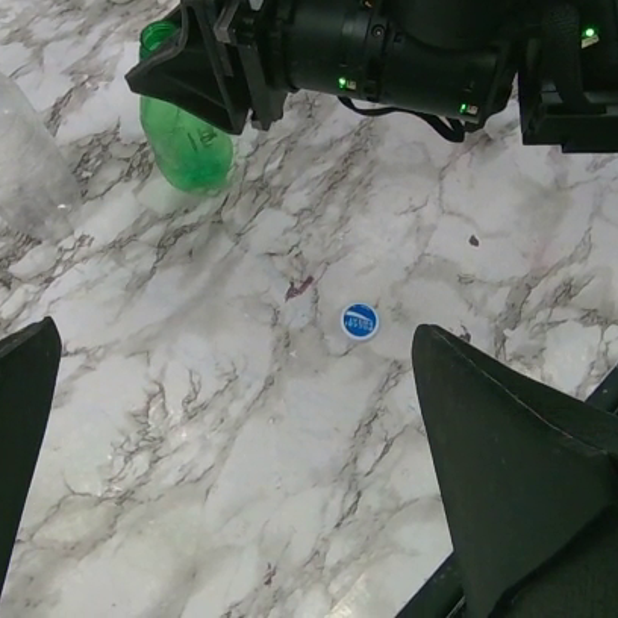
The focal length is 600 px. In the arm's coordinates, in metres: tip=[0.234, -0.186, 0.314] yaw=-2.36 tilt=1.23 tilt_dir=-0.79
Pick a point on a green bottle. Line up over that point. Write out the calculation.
Green bottle: at (191, 149)
Going straight down, the gripper lands at: (254, 431)
Gap right in the image ≈ -0.045 m
Gap up in the image ≈ 0.184 m
Image right, in the arm's axes = (cos(yaw), sin(yaw)) = (cos(-2.36), sin(-2.36)) = (-0.710, -0.704)
Image up, in the arm's axes = (-sin(yaw), cos(yaw)) = (0.704, -0.710)
Move = gap right × image right + gap up × image up = -0.045 × (-0.710, -0.704) + 0.184 × (0.704, -0.710) = (0.161, -0.099) m
Target = tip + move = (0.234, -0.186) + (0.161, -0.099) = (0.395, -0.285) m
Distance to move = √(0.161² + (-0.099)²) = 0.189 m
Lined up before the move (within 0.02 m)? 0.189 ≥ 0.02, so no
